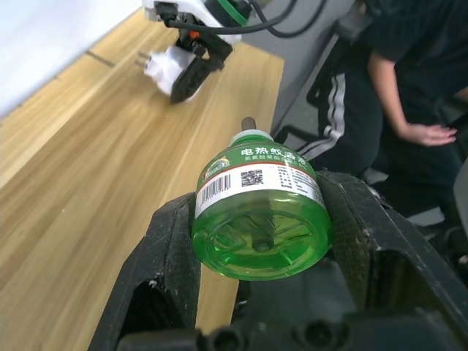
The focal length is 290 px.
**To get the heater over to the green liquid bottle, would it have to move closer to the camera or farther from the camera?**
closer

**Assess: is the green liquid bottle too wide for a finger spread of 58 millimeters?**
no

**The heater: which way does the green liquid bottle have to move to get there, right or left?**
left

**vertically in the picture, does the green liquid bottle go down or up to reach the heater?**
up

